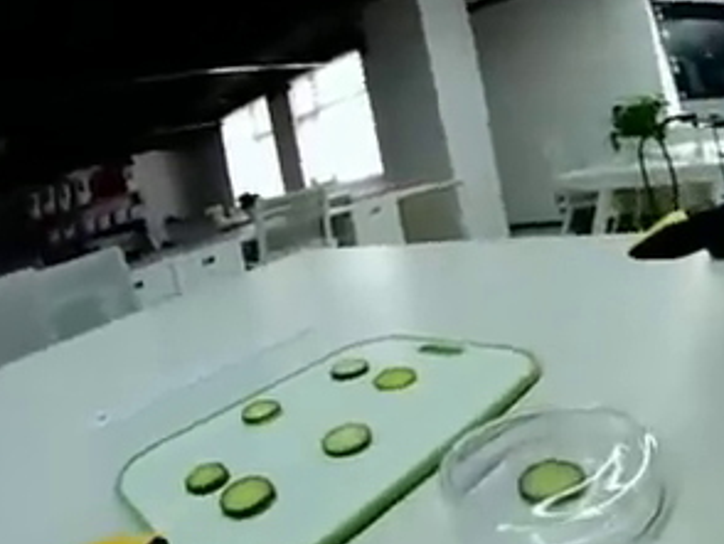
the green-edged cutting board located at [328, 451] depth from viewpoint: 0.3 meters
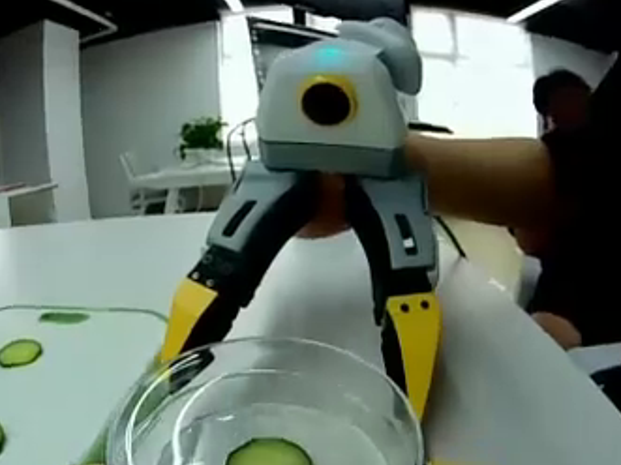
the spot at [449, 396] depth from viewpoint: 0.2 meters
